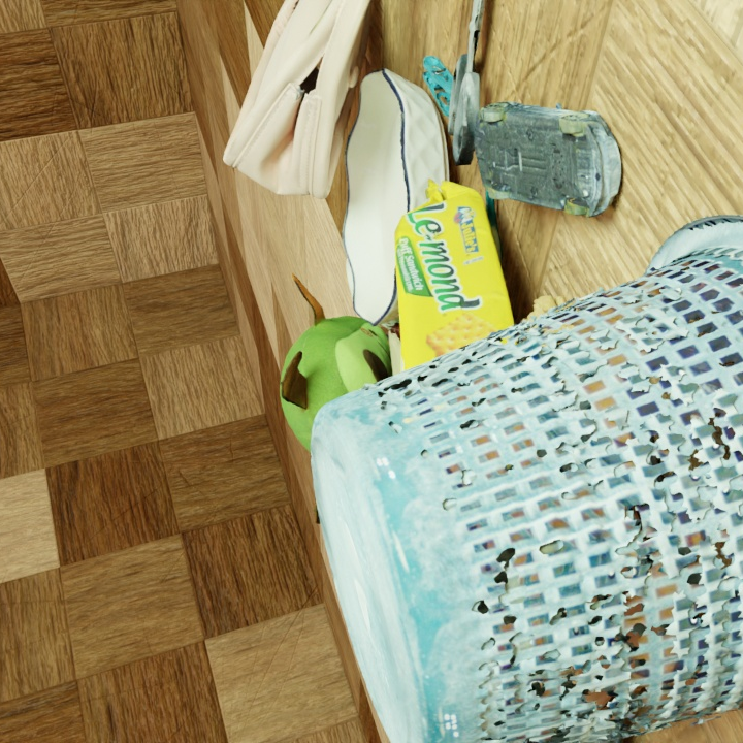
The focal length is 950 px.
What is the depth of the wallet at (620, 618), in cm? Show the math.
Edges: (622, 500), (622, 714)
Real size ≈ 12.9 cm
Size in the image = 714 - 500 = 214 px
Distance from the camera = focal length * real size / size in the image = 950 * 12.9 / 214 = 57.3 cm
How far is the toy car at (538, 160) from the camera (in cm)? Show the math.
Edges: (475, 155), (621, 156)
Real size ≈ 8.1 cm
Size in the image = sqrt((621 - 475)^2 + (156 - 155)^2) = 146 px
Distance from the camera = focal length * real size / size in the image = 950 * 8.1 / 146 = 52.7 cm
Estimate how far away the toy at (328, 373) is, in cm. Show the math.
Edges: (294, 276), (309, 448)
Real size ≈ 15.7 cm
Size in the image = sqrt((309 - 294)^2 + (448 - 276)^2) = 173 px
Distance from the camera = focal length * real size / size in the image = 950 * 15.7 / 173 = 86.2 cm
